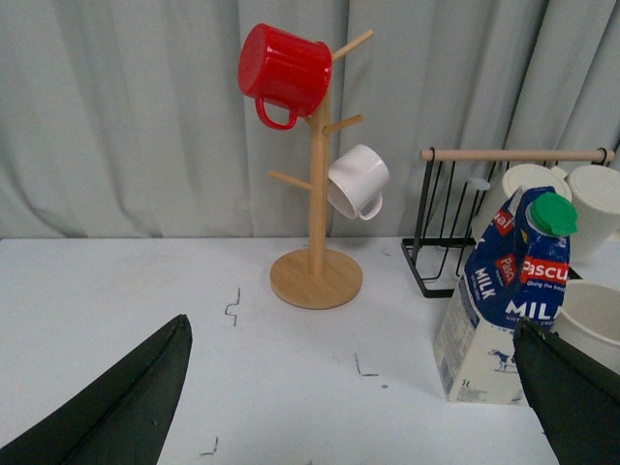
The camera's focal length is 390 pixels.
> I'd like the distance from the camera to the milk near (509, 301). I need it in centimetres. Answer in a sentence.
Along the camera's viewing axis, the milk near (509, 301) is 28.8 centimetres out.
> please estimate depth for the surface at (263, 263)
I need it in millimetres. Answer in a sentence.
The z-distance from the camera to the surface at (263, 263) is 568 millimetres.
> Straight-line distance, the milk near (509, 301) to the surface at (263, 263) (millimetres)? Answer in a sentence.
As the crow flies, the milk near (509, 301) to the surface at (263, 263) is 355 millimetres.
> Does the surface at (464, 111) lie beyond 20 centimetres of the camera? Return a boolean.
True
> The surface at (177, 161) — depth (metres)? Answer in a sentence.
Looking through the camera, the surface at (177, 161) is about 0.527 metres away.
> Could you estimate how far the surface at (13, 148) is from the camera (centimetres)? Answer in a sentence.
The distance between the lens and the surface at (13, 148) is 51.8 centimetres.
